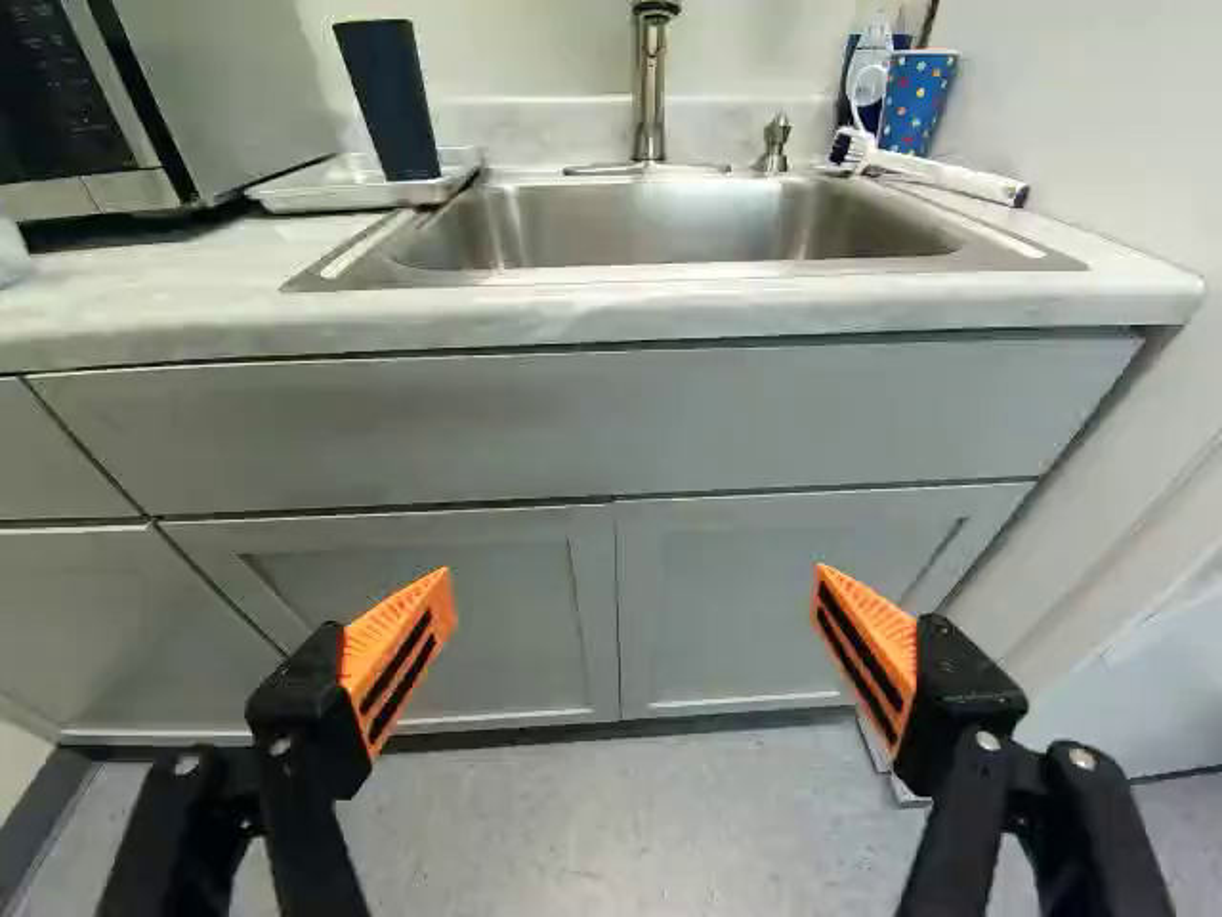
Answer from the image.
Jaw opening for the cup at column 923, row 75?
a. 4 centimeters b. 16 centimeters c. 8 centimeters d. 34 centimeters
c
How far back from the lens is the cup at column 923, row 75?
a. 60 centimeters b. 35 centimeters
a
